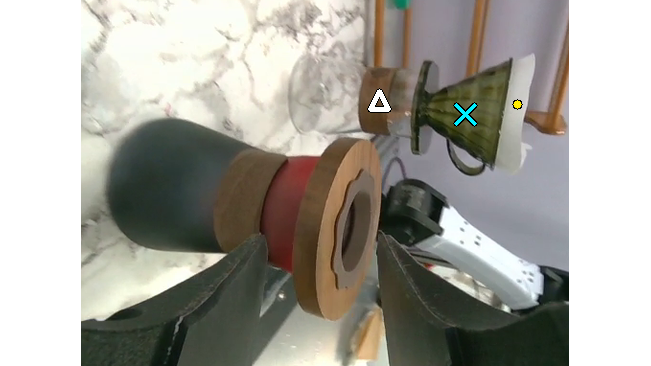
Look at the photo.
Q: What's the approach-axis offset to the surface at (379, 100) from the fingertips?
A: 225 millimetres
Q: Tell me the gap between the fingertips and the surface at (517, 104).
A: 241 millimetres
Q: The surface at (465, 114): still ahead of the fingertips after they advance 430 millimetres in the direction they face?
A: No
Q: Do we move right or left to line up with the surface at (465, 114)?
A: Right
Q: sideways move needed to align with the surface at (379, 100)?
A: Right by 46 millimetres
